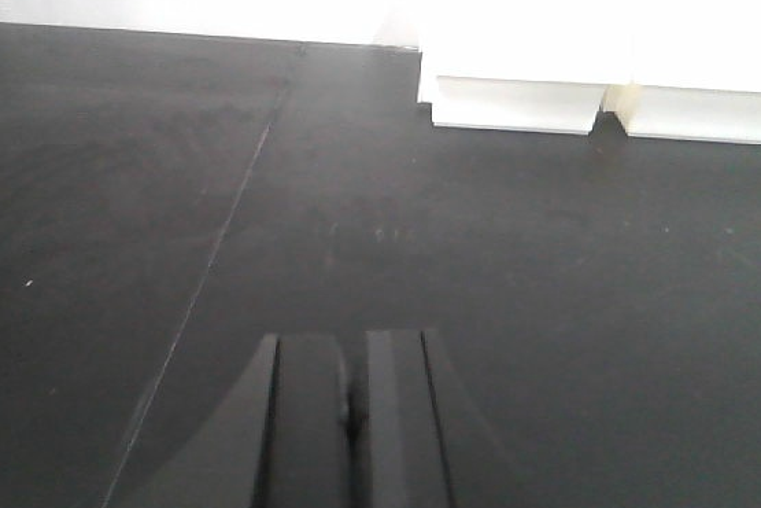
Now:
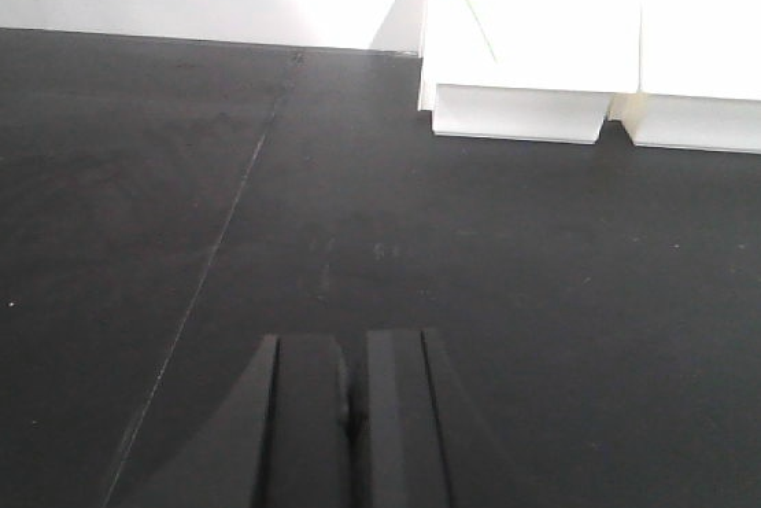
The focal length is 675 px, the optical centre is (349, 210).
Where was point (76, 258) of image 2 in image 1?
[88, 241]
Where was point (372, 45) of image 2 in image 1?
[374, 41]
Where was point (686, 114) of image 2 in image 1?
[678, 105]
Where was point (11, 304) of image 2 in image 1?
[28, 283]
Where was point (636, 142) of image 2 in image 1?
[630, 132]
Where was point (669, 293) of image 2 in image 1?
[659, 274]
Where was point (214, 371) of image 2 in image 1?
[222, 345]
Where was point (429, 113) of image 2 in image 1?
[429, 104]
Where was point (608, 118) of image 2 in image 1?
[602, 109]
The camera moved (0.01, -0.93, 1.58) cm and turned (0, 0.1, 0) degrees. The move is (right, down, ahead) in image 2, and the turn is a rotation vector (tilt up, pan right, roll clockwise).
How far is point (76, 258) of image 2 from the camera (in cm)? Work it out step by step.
Same point in image 1: (88, 241)
Lens distortion: small
With the camera's turn undone = (88, 241) rotated by (0, -0.1, 0) degrees = (87, 241)
Parallax in y = 241 - 258 = -17 px
Pixels from centre = 241 - 210 = 31 px
Depth = (focal length × move down - pixels from centre × move ahead) / parallax = (675 × (-0.93) - 31 × 1.58) / (-17) = (-627.75 - 48.98) / (-17) = -676.73 / (-17) = 39.8 cm
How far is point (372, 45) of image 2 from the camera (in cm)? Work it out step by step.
Same point in image 1: (374, 41)
Lens distortion: small
With the camera's turn undone = (374, 41) rotated by (0, -0.1, 0) degrees = (373, 41)
Parallax in y = 41 - 45 = -4 px, too small to triangulate
Estimated depth ≈ 71.8 cm
